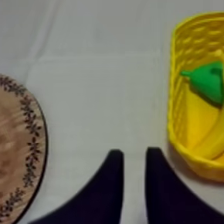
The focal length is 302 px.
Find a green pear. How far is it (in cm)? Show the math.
Pixel: (209, 82)
Endpoints: (200, 66), (211, 103)
Apparent span = sqrt((211 - 200)^2 + (103 - 66)^2) = 39 px
Real span ≈ 5.5 cm
Depth = focal length * real span / apparent span = 302 * 5.5 / 39 = 42.6 cm
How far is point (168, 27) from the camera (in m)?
0.52
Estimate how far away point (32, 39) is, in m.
0.53
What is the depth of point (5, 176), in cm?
39.1
